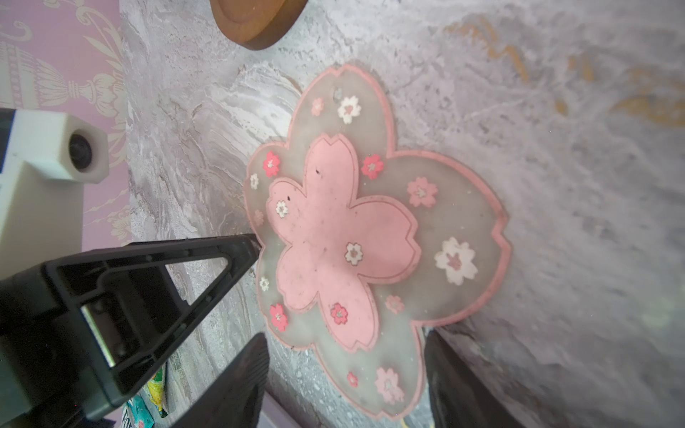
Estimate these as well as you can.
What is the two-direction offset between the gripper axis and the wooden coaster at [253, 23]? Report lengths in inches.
The alignment correction needed for the wooden coaster at [253, 23] in the gripper's frame is 1.9 in left and 4.5 in up.
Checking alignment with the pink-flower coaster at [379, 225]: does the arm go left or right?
Right, I think.
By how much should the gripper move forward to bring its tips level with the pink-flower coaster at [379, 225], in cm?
2.9 cm in the pointing direction.
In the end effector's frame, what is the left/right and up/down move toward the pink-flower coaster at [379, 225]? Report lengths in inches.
It's 0.7 in right and 1.3 in up in the gripper's frame.
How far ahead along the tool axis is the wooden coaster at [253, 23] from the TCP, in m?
About 0.105 m.
